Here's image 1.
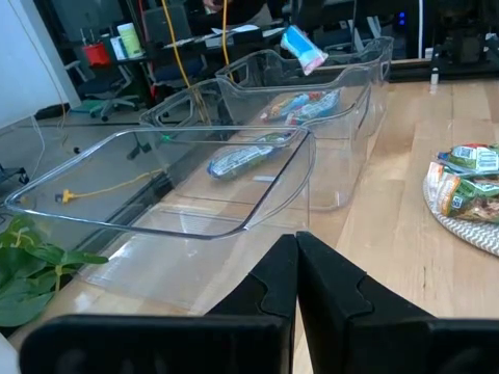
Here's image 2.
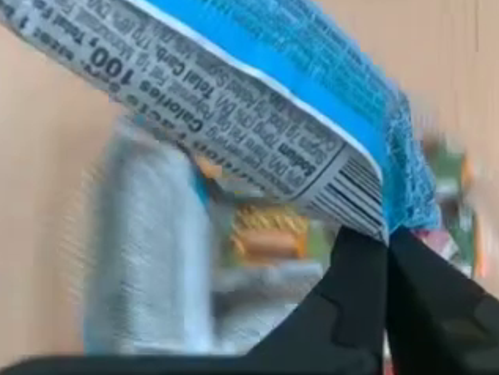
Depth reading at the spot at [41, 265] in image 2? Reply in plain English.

Maybe 25.9 centimetres.

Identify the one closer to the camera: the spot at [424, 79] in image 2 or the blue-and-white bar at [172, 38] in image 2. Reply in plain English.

The blue-and-white bar at [172, 38] in image 2.

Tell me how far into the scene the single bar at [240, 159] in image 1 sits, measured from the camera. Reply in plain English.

I'd estimate 46.1 centimetres.

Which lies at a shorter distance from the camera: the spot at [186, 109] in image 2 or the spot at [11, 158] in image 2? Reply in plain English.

The nearer one is the spot at [186, 109] in image 2.

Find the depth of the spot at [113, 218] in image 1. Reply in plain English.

About 39.5 centimetres from the camera.

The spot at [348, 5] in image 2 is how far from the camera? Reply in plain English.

Depth: 25.5 centimetres.

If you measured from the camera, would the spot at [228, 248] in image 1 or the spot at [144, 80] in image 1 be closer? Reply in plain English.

The spot at [228, 248] in image 1 is nearer the lens.

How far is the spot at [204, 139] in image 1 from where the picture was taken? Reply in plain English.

About 42.1 centimetres from the camera.

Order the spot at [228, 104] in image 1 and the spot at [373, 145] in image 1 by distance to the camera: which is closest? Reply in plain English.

The spot at [373, 145] in image 1.

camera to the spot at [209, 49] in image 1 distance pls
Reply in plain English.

The spot at [209, 49] in image 1 sits about 212.6 centimetres away.

